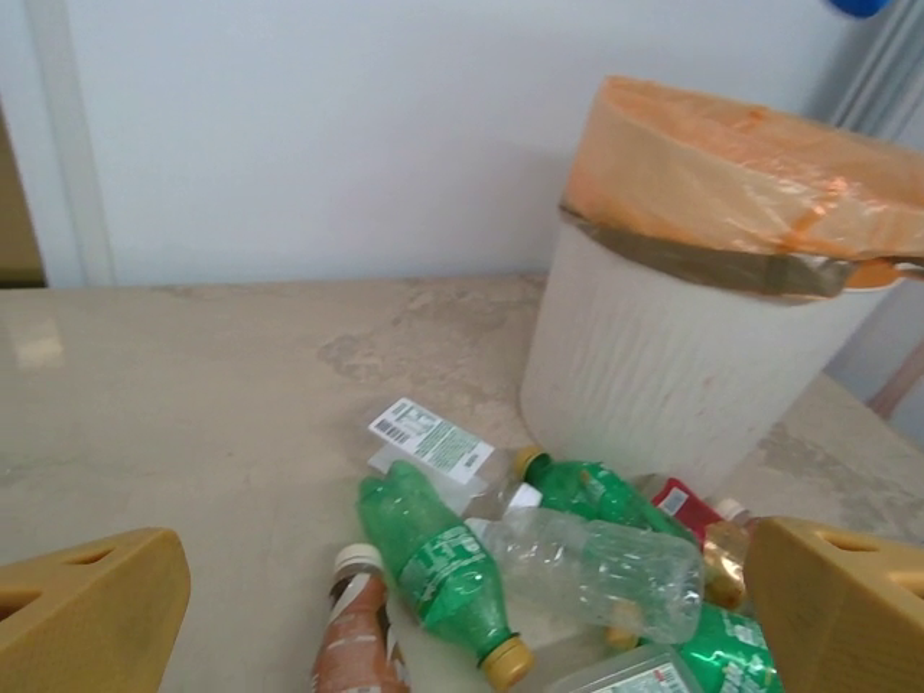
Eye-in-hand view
Sideways adjustment for the green bottle seen at (443, 571), in millimetres? A rough figure will do. -> Left by 10 mm.
Sideways adjustment for the orange-brown bottle seen at (361, 657), in millimetres? A rough figure will do. -> Left by 52 mm.
In the wrist cam, what up/down offset separates the end effector's pointing axis from the green bottle seen at (443, 571), in millimetres? A rough figure will do. -> Down by 206 mm.
Forward gap along the gripper's pointing direction between gripper tips and the orange-brown bottle seen at (361, 657), in millimetres? A rough figure will do. -> 125 mm.
